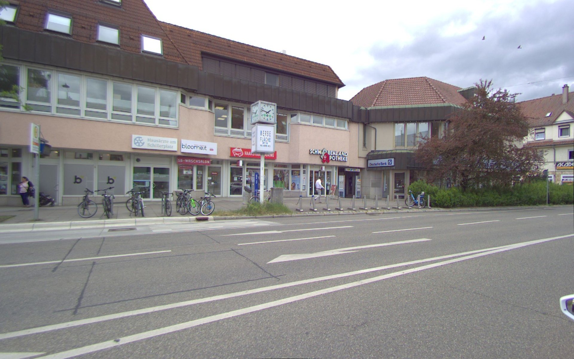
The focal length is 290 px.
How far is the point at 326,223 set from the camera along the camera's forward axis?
442 inches

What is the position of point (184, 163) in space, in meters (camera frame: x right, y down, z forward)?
(-7.44, -1.27, 20.88)

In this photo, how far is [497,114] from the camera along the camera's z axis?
18723 millimetres

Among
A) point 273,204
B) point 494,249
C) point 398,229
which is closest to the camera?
point 494,249

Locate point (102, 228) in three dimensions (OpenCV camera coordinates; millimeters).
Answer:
(-5987, 1448, 9451)

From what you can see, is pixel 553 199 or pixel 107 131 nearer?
pixel 107 131

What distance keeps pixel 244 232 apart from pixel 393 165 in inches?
769

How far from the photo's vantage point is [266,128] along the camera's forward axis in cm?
1469

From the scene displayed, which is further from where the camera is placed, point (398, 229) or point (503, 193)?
point (503, 193)

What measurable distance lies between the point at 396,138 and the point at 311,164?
8948mm

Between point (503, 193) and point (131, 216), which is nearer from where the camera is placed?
point (131, 216)

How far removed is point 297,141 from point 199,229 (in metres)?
15.5

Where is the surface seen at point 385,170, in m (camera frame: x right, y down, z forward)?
(9.05, -0.96, 27.75)

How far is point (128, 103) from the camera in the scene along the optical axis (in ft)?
57.0

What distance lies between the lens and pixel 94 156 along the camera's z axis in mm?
17381

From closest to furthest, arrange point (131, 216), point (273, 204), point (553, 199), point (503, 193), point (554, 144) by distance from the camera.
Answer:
1. point (131, 216)
2. point (273, 204)
3. point (503, 193)
4. point (553, 199)
5. point (554, 144)

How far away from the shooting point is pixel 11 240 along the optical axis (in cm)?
730

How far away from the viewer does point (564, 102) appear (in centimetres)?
4404

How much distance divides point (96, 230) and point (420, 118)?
1020 inches

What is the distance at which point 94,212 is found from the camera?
12793 millimetres

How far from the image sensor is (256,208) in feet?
46.2

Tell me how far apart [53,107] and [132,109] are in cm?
374

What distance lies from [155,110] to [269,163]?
922 cm
